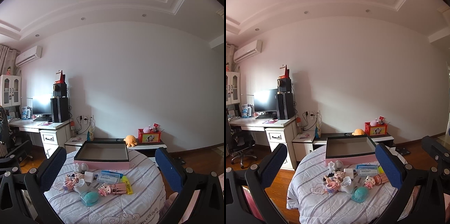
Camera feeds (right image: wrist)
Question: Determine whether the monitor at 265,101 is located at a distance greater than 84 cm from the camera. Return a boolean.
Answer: True

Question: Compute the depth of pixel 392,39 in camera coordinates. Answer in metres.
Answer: 1.513 m

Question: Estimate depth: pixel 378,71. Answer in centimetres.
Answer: 160.9 cm

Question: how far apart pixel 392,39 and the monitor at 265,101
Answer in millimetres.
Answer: 2583 mm

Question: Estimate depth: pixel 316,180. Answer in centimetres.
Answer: 36.1 cm

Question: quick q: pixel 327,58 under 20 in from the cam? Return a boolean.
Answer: False

